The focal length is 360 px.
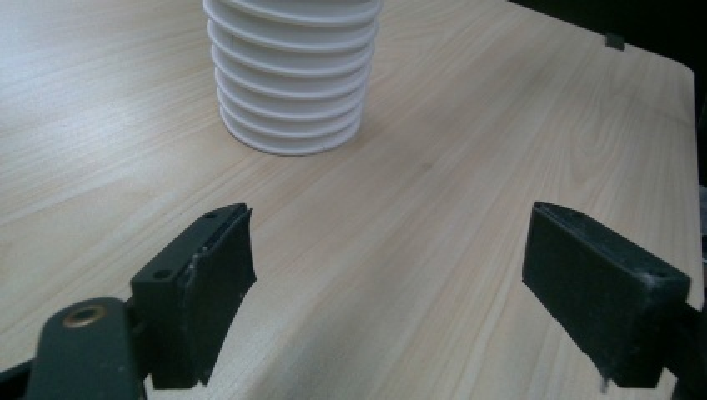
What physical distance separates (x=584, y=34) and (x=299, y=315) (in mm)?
500

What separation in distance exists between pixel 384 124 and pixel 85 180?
0.168m

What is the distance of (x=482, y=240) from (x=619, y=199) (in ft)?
0.370

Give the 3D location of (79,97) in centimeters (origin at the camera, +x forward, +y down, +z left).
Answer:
(21.0, -6.0, 16.0)

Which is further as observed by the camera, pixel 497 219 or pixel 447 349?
pixel 497 219

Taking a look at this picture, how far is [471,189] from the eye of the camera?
0.687 feet

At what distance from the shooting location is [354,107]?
0.676 feet

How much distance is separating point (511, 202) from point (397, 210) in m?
0.070

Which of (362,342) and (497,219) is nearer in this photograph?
(362,342)

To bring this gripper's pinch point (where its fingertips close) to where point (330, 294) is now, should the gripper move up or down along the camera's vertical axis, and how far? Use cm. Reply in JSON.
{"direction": "down", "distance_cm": 3.2}

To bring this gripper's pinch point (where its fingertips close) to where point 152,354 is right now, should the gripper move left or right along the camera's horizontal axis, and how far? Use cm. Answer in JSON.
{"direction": "left", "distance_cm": 4.6}

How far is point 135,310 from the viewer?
6.4 cm

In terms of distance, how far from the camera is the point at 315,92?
0.180m

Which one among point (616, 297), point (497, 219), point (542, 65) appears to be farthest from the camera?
point (542, 65)

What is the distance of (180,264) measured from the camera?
6.6 centimetres

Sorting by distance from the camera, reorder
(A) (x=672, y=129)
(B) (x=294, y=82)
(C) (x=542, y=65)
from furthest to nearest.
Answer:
(C) (x=542, y=65)
(A) (x=672, y=129)
(B) (x=294, y=82)

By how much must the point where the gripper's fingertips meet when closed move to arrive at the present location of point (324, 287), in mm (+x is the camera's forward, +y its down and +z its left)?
(39, 29, 22)

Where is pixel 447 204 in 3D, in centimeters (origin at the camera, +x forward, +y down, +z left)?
(19.8, 0.2, -5.1)

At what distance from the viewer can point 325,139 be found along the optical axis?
0.673 ft

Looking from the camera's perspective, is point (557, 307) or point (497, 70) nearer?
point (557, 307)

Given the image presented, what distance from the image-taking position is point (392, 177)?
205 mm

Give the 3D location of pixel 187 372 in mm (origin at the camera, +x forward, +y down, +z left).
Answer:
(67, 32, 31)

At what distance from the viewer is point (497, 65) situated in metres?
0.333

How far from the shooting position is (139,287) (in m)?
0.063

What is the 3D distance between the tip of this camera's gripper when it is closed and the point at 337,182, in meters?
0.087

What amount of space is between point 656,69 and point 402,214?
0.411 meters

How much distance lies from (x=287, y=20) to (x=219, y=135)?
0.275 ft
